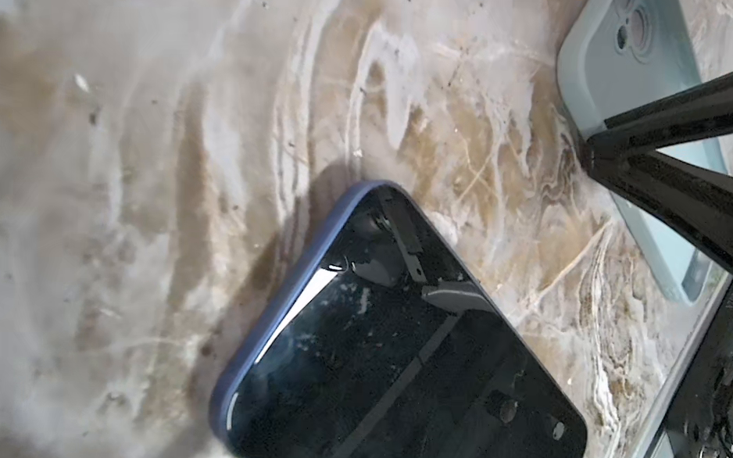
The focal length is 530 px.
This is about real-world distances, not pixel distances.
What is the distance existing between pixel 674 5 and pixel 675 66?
0.090 feet

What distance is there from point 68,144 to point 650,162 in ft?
0.59

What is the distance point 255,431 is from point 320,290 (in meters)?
0.03

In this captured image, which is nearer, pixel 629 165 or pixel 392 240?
pixel 392 240

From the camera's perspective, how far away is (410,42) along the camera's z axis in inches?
5.89

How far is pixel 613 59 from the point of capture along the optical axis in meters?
0.21

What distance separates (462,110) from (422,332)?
0.211ft

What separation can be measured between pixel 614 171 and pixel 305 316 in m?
0.13

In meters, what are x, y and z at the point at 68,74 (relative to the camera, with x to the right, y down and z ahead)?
(-0.053, -0.025, 0.102)

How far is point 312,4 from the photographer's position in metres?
0.13

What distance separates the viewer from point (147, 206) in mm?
110

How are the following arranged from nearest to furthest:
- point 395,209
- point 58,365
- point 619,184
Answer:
point 58,365 → point 395,209 → point 619,184

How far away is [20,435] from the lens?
0.321ft

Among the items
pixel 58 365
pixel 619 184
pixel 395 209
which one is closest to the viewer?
pixel 58 365

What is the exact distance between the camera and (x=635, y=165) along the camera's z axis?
187 mm

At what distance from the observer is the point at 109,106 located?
10.6 centimetres

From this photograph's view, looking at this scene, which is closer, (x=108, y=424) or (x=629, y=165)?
(x=108, y=424)

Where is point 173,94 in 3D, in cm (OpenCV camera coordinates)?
(-3.9, -2.5, 11.3)

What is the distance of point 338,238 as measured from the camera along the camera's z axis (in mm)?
126

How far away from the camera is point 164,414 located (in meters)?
0.11

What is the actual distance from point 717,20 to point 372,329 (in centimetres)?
26.0

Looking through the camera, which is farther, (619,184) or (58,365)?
(619,184)

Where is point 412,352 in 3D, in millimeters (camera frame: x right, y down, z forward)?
(13, 33, 144)
